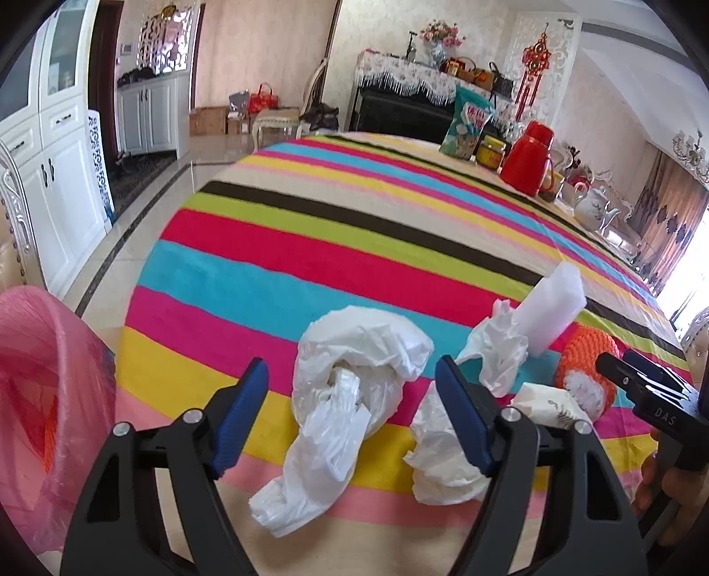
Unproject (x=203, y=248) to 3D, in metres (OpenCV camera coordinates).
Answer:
(-0.150, -0.043, 0.242)

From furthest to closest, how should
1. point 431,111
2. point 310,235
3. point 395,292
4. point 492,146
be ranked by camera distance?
point 431,111 → point 492,146 → point 310,235 → point 395,292

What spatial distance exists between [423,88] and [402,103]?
29.0 cm

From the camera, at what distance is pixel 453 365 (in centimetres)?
10.5

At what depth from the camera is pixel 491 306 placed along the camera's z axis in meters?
0.268

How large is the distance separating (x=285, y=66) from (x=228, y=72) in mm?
815

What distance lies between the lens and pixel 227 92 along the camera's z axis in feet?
9.083

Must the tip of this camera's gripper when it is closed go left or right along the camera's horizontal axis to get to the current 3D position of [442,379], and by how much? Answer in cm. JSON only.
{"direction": "right", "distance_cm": 3.9}

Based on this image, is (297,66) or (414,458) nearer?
(414,458)

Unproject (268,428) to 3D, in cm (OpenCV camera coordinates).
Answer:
(-5.1, 8.2, 14.4)

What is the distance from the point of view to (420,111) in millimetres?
1883

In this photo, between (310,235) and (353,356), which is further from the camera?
(310,235)

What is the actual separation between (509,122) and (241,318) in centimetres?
298.0

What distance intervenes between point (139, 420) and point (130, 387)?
27mm

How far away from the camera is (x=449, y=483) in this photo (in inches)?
3.91

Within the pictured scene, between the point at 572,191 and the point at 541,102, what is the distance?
4.225 ft

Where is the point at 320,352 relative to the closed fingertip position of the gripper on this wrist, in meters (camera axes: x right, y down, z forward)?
(-0.015, -0.005, -0.001)

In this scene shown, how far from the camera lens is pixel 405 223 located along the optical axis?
0.352 meters

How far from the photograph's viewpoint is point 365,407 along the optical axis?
0.121 metres

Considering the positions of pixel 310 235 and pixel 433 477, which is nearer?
pixel 433 477

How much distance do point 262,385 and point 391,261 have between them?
0.683ft

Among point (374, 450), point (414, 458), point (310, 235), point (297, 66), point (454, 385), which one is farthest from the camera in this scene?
point (297, 66)

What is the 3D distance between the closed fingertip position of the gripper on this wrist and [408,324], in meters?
0.038

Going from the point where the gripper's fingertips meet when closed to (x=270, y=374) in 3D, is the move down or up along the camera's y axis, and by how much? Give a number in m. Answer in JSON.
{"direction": "down", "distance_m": 0.020}

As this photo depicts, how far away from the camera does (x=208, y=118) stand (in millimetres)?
2766

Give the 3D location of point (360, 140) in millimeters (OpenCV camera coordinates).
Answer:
(18, -396, 636)

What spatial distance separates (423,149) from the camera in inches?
28.17
